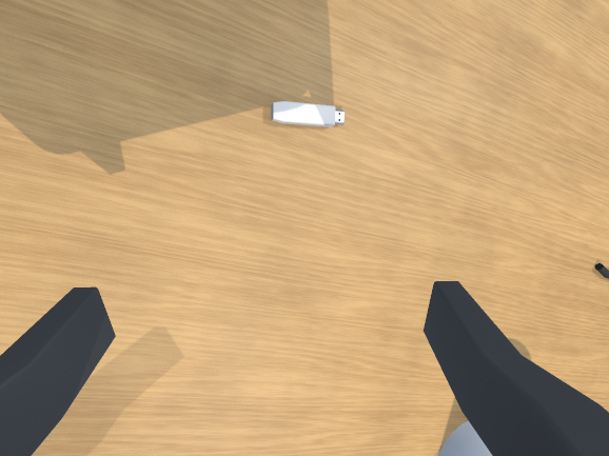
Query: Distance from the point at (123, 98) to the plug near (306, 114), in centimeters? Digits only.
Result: 9.5
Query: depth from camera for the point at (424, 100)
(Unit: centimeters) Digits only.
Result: 22.0
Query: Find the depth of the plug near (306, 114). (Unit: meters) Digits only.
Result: 0.187
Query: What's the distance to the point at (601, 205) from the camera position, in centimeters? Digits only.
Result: 29.2
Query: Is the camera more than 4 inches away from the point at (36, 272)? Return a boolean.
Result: True
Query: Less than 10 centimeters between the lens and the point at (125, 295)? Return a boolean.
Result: False
